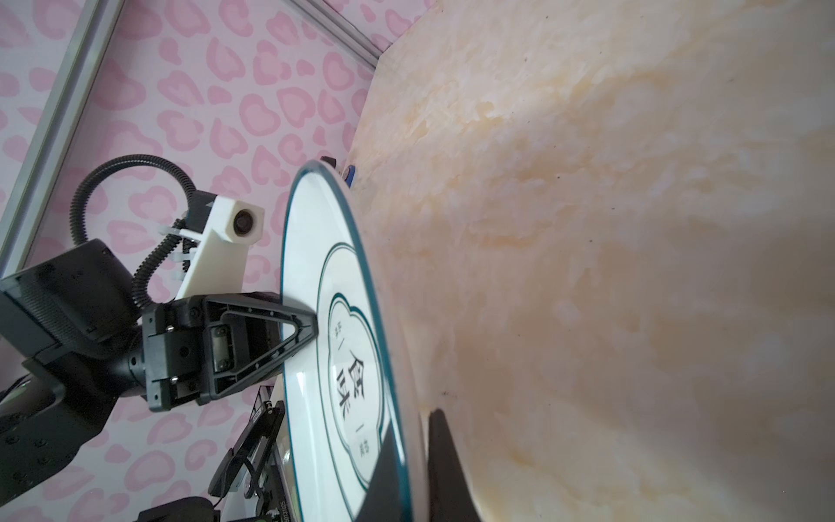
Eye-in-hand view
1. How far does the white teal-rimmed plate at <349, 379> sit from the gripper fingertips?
Looks like 8.0cm.
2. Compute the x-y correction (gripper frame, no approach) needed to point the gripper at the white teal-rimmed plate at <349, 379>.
Move 3.5cm left and 4.2cm down.
